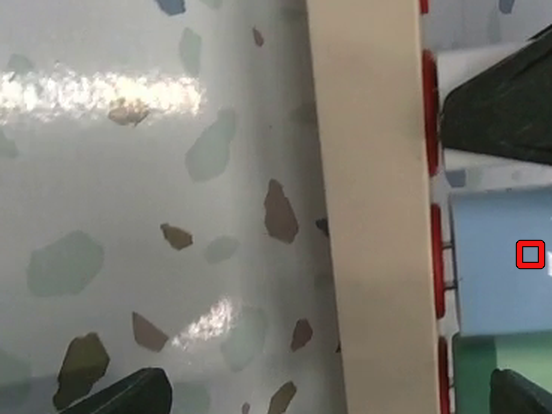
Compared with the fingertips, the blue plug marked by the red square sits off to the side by 0.055 m right.
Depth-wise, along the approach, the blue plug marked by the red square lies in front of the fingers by 0.031 m.
